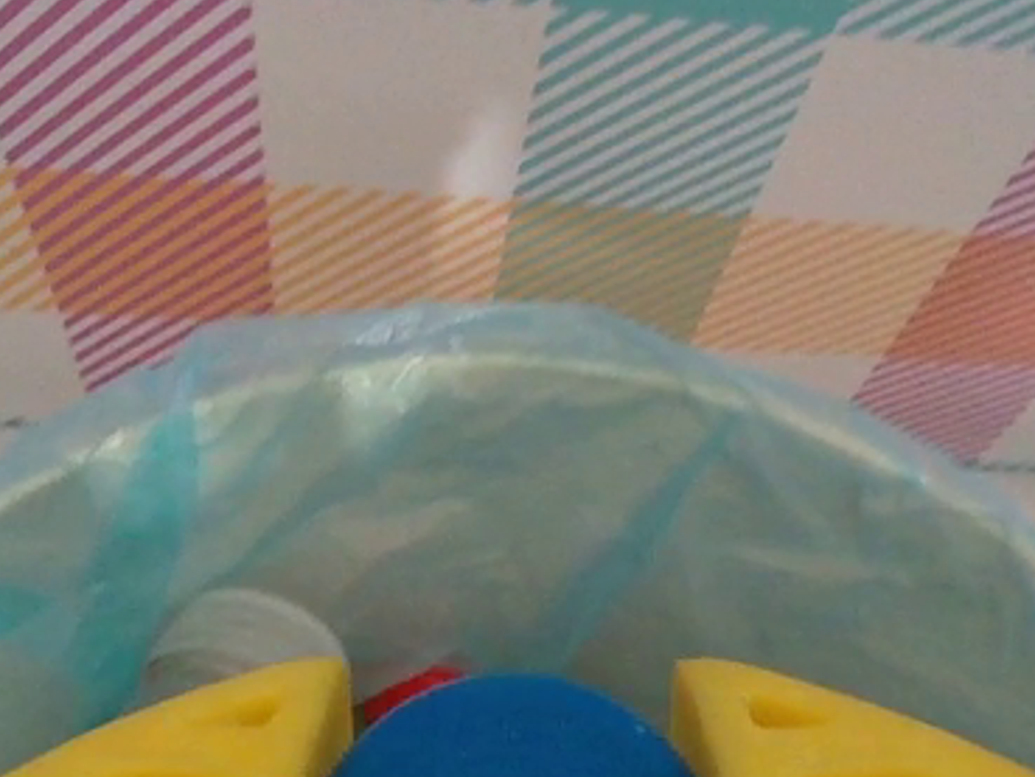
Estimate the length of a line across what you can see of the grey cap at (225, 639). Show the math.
Physical span ≈ 3.4 cm
Edges: (152, 652), (321, 622)
Span in pixels = √((321 − 152)² + (652 − 622)²) = 172 px
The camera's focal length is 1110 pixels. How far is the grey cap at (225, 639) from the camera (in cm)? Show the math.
Depth = focal length × physical span ÷ span in pixels = 1110 × 3.4 ÷ 172 = 21.9 cm
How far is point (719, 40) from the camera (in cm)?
33.7
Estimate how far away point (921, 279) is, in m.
0.439
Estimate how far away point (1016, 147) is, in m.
0.378
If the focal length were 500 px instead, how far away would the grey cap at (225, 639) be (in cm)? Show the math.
Depth = focal length × physical span ÷ span in pixels = 500 × 3.4 ÷ 172 = 9.9 cm
